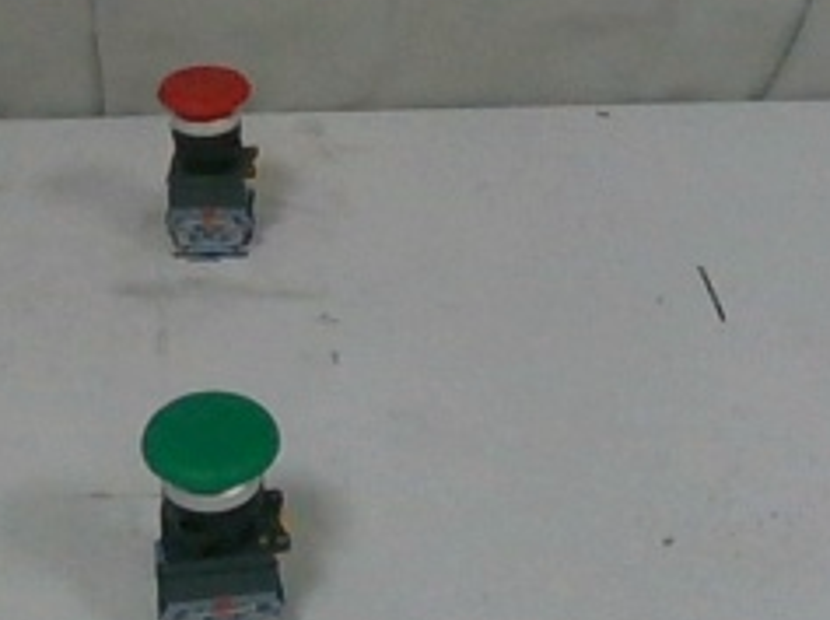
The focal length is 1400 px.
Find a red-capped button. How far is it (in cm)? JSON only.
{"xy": [201, 96], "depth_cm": 56.6}
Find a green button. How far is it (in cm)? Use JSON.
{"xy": [208, 439], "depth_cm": 37.8}
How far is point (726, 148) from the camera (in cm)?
66.4
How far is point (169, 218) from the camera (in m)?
0.59
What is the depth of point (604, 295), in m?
0.56
